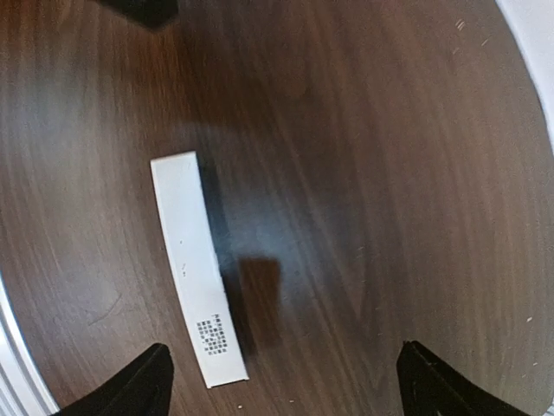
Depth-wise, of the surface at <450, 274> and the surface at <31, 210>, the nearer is the surface at <31, 210>.
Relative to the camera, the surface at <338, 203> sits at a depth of 220 millimetres.
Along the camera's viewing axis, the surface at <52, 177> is 167 millimetres out.
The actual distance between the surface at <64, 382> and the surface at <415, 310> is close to 306 millimetres.
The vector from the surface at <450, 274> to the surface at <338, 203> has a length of 142 millimetres.
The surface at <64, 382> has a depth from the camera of 159 millimetres.
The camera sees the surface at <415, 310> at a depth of 236 millimetres.
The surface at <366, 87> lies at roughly 232 millimetres from the camera.
